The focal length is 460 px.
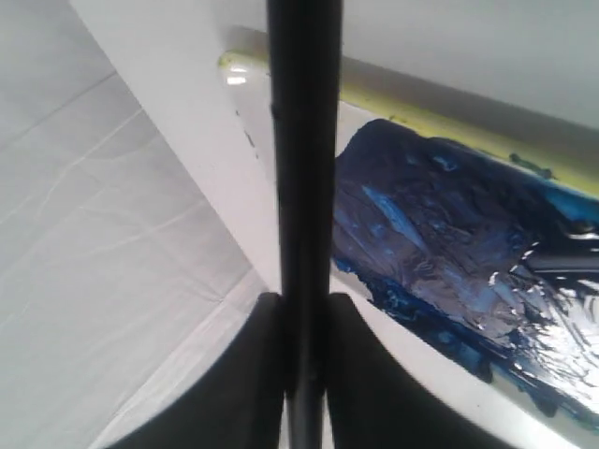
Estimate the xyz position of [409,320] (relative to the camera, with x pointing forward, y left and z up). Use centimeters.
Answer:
(30.5, -7.3, -7.7)

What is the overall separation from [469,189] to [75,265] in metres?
0.510

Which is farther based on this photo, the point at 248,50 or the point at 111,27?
the point at 111,27

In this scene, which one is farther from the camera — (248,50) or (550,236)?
(248,50)

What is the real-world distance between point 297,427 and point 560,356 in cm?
14.8

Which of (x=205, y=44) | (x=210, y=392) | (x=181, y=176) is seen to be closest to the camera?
(x=210, y=392)

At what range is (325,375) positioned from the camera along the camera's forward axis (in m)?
0.110

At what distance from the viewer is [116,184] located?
1.800ft

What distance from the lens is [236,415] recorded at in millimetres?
67

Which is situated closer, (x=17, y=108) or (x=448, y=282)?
(x=448, y=282)

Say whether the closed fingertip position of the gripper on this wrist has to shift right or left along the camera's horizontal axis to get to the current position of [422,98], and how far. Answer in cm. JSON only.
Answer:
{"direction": "right", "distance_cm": 4.1}

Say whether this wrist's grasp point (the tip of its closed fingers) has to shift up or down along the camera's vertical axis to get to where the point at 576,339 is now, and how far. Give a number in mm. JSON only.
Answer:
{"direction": "down", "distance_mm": 23}

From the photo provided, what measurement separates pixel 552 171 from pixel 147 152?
0.503 metres

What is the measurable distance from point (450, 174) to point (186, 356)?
2.159ft

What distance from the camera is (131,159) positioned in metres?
0.549

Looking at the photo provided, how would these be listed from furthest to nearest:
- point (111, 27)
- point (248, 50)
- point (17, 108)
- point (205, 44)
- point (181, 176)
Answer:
point (181, 176) → point (17, 108) → point (111, 27) → point (205, 44) → point (248, 50)

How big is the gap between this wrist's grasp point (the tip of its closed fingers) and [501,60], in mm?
90

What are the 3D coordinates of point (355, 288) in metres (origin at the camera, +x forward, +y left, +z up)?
(0.337, -0.041, -0.062)

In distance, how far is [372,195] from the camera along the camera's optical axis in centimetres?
23.2

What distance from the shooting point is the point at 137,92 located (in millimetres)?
463

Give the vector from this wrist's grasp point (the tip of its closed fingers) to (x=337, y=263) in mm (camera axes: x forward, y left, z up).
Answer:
(226, -27, -13)

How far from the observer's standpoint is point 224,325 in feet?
2.502

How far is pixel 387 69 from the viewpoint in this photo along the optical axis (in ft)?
0.541

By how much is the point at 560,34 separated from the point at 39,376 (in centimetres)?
65.5

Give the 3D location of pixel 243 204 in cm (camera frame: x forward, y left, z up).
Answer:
(45.1, 5.4, -0.1)

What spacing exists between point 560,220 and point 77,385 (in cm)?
64.8

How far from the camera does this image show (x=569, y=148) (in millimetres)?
131
